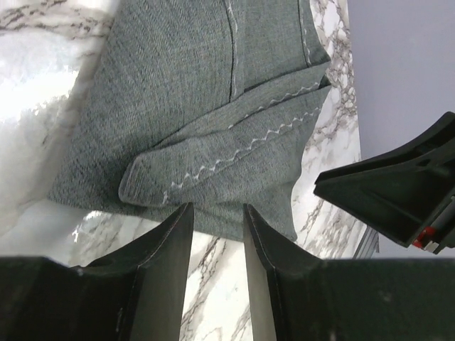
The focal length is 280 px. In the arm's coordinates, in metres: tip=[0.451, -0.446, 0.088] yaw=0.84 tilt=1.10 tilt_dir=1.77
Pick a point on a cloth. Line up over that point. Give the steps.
Cloth: pixel (209, 91)
Where the gripper would land: (182, 202)
Gap right in the picture ~ 0.026 m
Gap up in the picture ~ 0.069 m
Picture right, in the arm's axes = (cos(yaw), sin(yaw)) = (cos(0.84), sin(0.84)) = (0.667, 0.745)
Picture up, in the arm's axes = (-sin(yaw), cos(yaw)) = (-0.745, 0.667)
Move = gap right * picture right + gap up * picture up = 0.026 * (0.667, 0.745) + 0.069 * (-0.745, 0.667) = (-0.034, 0.065) m
New position = tip + move = (0.451, -0.446) + (-0.034, 0.065) = (0.417, -0.381) m
Distance to move = sqrt((-0.034)**2 + 0.065**2) = 0.073 m
Lined up to begin with (within 0.02 m)? 0.073 >= 0.02, so no
